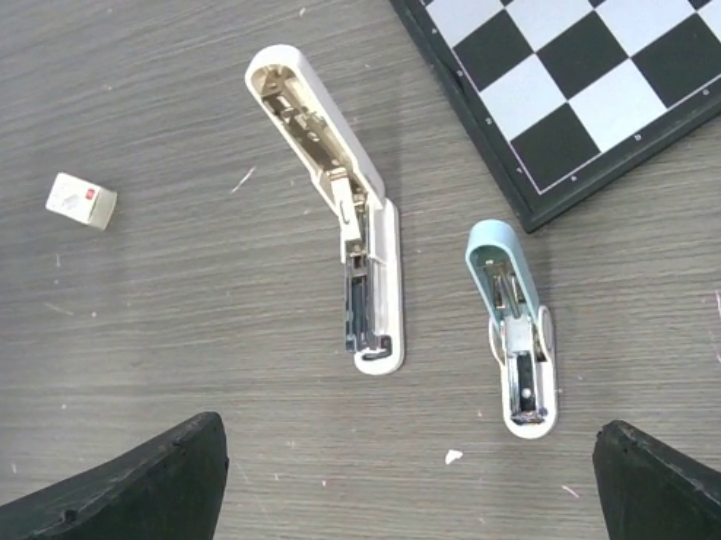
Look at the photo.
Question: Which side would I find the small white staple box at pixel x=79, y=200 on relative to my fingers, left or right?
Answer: Left.

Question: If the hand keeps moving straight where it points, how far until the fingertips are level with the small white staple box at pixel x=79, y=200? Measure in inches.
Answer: 12.4 in from the fingertips.

